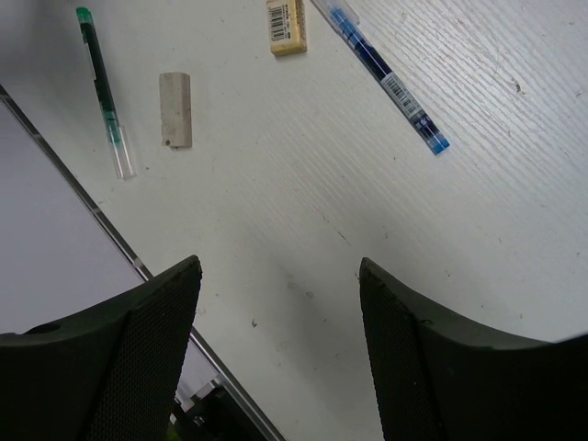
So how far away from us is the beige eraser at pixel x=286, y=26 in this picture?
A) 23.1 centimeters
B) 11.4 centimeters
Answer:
A)
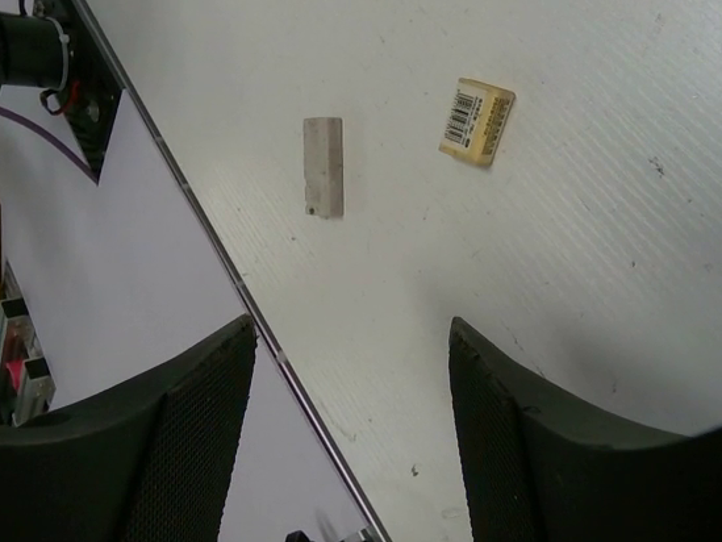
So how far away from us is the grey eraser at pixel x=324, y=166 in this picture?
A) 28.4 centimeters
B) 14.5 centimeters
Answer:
A)
